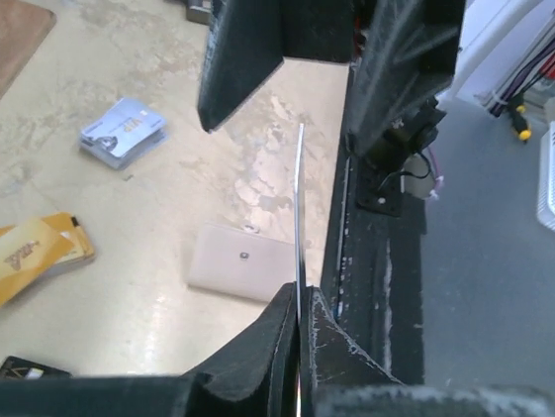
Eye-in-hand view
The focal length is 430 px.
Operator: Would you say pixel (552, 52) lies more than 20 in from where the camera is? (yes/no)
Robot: Yes.
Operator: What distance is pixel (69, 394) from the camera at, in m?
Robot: 0.034 m.
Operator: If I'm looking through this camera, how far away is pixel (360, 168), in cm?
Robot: 63.2 cm.
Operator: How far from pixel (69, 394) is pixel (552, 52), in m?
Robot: 0.958 m.
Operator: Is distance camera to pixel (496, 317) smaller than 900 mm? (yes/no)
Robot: Yes.
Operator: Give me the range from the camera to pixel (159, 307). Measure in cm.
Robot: 45.2 cm.
